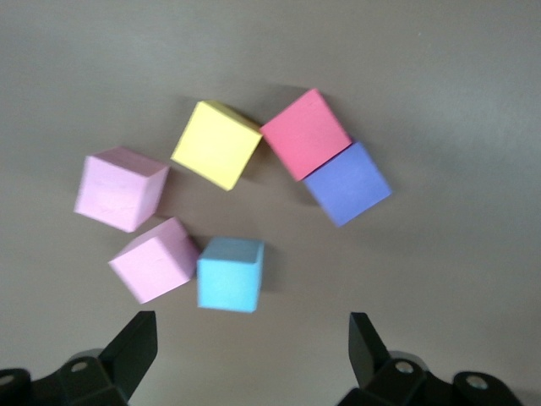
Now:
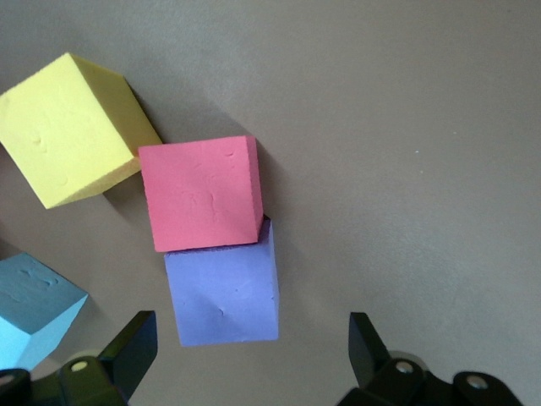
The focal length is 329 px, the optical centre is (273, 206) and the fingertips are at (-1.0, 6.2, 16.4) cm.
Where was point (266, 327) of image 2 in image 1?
[382, 189]
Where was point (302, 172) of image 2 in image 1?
[351, 92]
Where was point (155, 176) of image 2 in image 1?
[278, 138]
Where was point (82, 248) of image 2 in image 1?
[245, 215]
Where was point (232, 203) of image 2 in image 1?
[326, 129]
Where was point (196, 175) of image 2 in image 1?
[299, 125]
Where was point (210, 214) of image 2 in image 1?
[318, 142]
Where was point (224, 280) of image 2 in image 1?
[344, 175]
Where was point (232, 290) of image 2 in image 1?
[352, 178]
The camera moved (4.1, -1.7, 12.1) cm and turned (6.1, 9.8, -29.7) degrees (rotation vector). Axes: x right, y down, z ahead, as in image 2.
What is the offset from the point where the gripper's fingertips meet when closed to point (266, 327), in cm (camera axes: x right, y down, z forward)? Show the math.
Match in image 1: (382, 189)
Lens distortion: small
Without the rotation = (382, 189) rotated by (-6.1, -9.8, 29.7) degrees = (311, 263)
Shift in y = 263 − 327 = -64 px
Pixels from centre = 263 − 206 = 57 px
Depth = (focal length × move down − pixels from centre × move ahead) ÷ shift = (329 × (-1.7) − 57 × 12.1) ÷ (-64) = (-559.3 − 689.7) ÷ (-64) = -1249 ÷ (-64) = 19.5 cm
Right of the camera = (x − centre x) × depth ÷ focal length = (266 − 273) × 19.5 ÷ 329 = -0.4 cm
Down from the camera = (y − centre y) × depth ÷ focal length = (327 − 206) × 19.5 ÷ 329 = 7.2 cm
From the fingertips = (right, down, depth) − fingertips = (-0.4, 7.2, 19.5) − (-1.0, 6.2, 16.4) = (0.6, 1.0, 3.1) cm
Between the fingers? no
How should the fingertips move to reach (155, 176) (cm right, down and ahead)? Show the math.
Match in image 1: (278, 138)
Lens distortion: small
Without the rotation = (278, 138) rotated by (-6.1, -9.8, 29.7) degrees = (248, 169)
Shift in x = 248 − 155 = 93 px
Pixels from centre = 248 − 273 = -25 px
Depth = (focal length × move right − pixels from centre × move ahead) ÷ shift = (329 × 4.1 − (-25) × 12.1) ÷ 93 = (1348.9 − (-302.5)) ÷ 93 = 1651.4 ÷ 93 = 17.8 cm
Right of the camera = (x − centre x) × depth ÷ focal length = (155 − 273) × 17.8 ÷ 329 = -6.4 cm
Down from the camera = (y − centre y) × depth ÷ focal length = (176 − 206) × 17.8 ÷ 329 = -1.6 cm
From the fingertips = (right, down, depth) − fingertips = (-6.4, -1.6, 17.8) − (-1.0, 6.2, 16.4) = (-5.4, -7.8, 1.4) cm
Between the fingers? no
